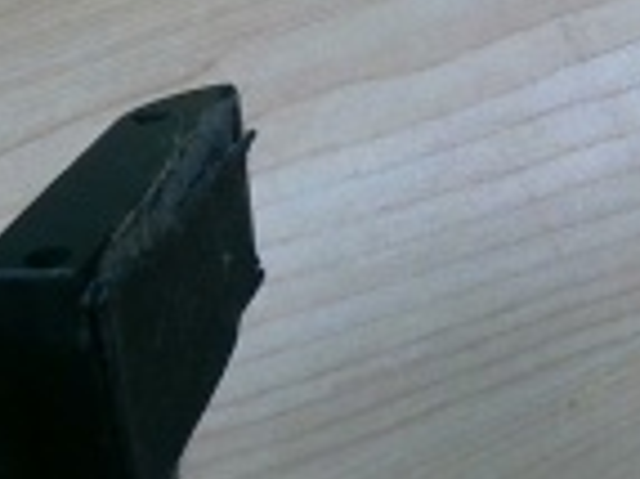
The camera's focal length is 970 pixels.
* **lens-to-point at <566, 185> distance:** 18 cm
* **the point at <33, 400>/the point at <507, 436> farther from lens:** The point at <507, 436>
* **lens-to-point at <324, 235> distance:** 18 cm
* **range to the point at <440, 472>:** 16 cm
* **the point at <33, 400>–the point at <507, 436> distance:** 10 cm
* **camera range to the point at <109, 47>:** 21 cm
